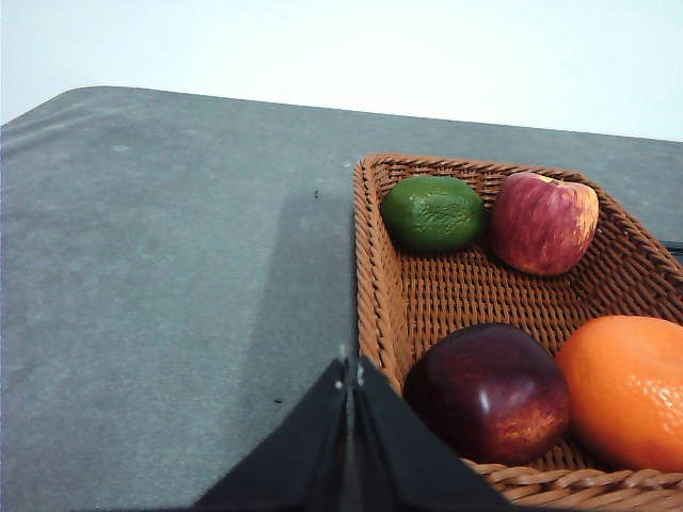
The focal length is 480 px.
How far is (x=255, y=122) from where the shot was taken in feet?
2.063

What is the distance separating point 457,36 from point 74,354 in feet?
1.954

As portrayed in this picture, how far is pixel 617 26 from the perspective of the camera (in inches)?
25.50

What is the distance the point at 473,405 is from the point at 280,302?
6.69 inches

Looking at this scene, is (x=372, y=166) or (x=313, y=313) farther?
(x=372, y=166)

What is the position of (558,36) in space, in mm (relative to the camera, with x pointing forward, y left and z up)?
(654, -273, 294)

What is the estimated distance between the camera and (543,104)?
706 mm

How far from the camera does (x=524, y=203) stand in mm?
332

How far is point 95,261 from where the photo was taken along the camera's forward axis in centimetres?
34.4

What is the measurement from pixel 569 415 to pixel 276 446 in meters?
0.163

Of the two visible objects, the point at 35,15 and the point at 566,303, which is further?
the point at 35,15

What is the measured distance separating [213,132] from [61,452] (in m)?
0.430

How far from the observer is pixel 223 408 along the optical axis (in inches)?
9.93

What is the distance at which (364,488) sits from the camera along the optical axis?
10.3cm

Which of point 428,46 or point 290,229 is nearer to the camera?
point 290,229

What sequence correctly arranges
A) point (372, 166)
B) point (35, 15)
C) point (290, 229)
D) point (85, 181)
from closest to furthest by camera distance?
point (372, 166) < point (290, 229) < point (85, 181) < point (35, 15)

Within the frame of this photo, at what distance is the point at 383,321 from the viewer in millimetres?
221

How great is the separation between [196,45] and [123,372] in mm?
533

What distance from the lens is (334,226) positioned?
0.420 metres

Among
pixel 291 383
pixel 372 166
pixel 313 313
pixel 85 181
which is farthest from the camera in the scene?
pixel 85 181

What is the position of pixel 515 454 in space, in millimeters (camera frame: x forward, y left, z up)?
(191, -63, -78)

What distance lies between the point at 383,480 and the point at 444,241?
0.284 m

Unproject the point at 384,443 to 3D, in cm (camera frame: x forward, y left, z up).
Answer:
(8.5, -0.5, -3.3)
